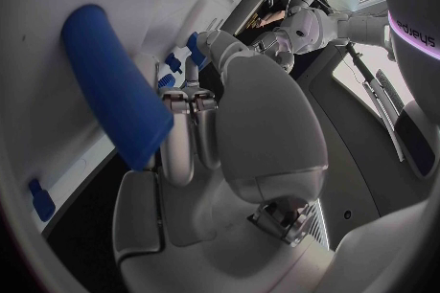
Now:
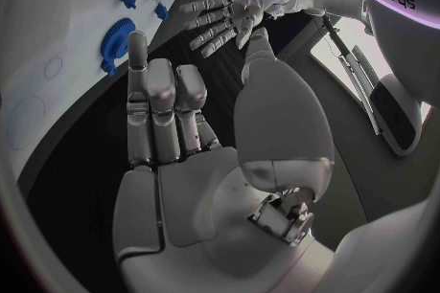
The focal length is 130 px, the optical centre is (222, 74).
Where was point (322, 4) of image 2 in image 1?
[345, 33]
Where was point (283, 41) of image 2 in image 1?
[304, 66]
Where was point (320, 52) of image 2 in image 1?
[343, 76]
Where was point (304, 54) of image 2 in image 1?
[326, 76]
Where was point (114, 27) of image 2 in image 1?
[158, 84]
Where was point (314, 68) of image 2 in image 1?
[337, 91]
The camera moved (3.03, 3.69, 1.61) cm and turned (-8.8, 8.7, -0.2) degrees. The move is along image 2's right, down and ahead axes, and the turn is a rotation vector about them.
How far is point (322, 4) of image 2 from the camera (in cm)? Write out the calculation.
In image 1: (345, 33)
Lens distortion: too large to triangulate
Depth ≈ 39.3 cm
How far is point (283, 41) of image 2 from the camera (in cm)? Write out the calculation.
In image 1: (304, 66)
Lens distortion: too large to triangulate
Depth ≈ 301.1 cm
